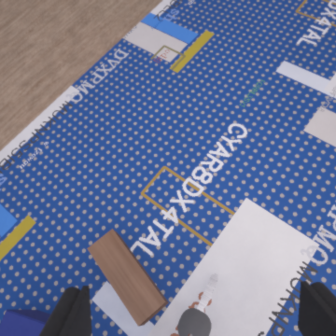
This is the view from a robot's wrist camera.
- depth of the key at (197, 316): 24 cm
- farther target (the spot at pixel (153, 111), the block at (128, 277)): the spot at pixel (153, 111)
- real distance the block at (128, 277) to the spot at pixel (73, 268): 6 cm
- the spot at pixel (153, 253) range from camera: 27 cm
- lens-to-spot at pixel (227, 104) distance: 34 cm
